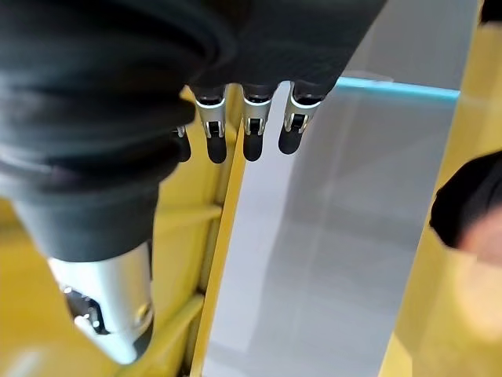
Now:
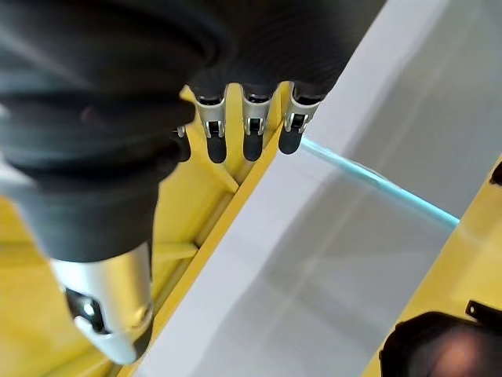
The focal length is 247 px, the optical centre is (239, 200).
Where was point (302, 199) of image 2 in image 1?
hidden
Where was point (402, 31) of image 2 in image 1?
out of view
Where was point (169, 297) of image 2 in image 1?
[213, 257]
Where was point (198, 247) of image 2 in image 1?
[221, 206]
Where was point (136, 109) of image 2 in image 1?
on the gripper
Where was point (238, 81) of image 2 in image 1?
on the gripper
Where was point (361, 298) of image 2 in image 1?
[385, 201]
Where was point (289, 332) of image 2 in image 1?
[329, 255]
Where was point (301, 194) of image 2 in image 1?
hidden
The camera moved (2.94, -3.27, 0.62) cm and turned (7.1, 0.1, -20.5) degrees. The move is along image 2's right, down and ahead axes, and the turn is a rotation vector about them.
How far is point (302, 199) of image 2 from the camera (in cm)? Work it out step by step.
Same point in image 1: hidden, so can't triangulate
Depth ~ 67.2 cm
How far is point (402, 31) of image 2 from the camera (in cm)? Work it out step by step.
Same point in image 1: out of view, so can't triangulate
Depth ~ 67.9 cm
